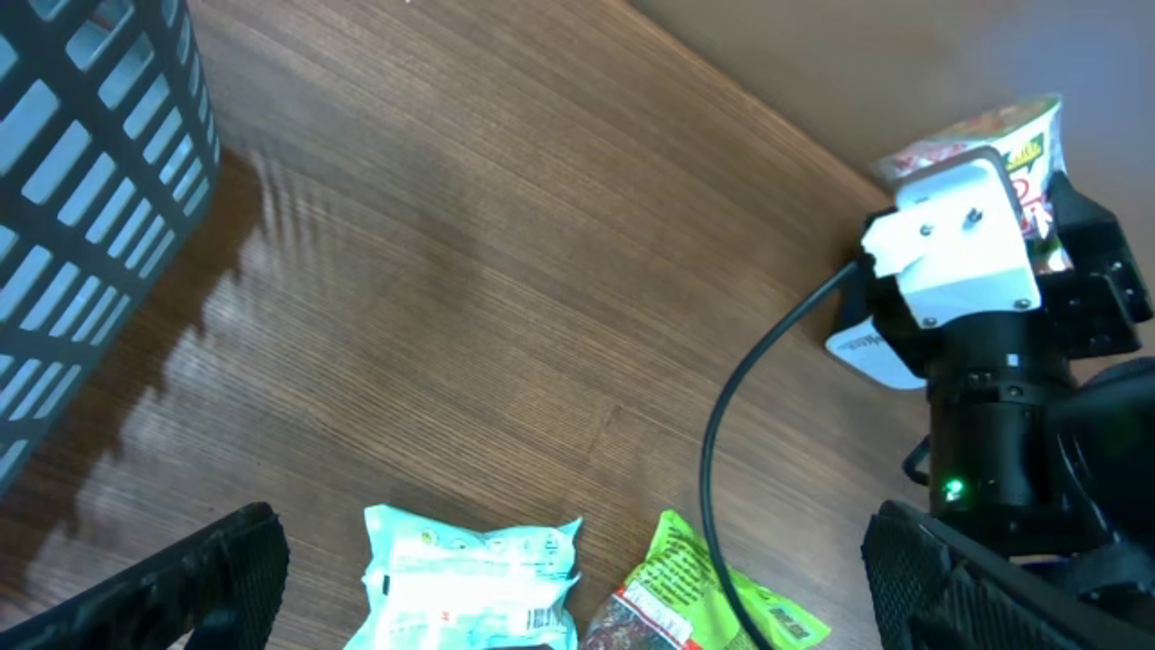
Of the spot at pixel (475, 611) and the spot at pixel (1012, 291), the spot at pixel (1012, 291) is higher.
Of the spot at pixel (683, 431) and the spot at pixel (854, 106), the spot at pixel (683, 431) is lower.
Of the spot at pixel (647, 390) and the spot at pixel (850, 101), the spot at pixel (850, 101) is higher.
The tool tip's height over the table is 27 cm.
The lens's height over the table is 37 cm.
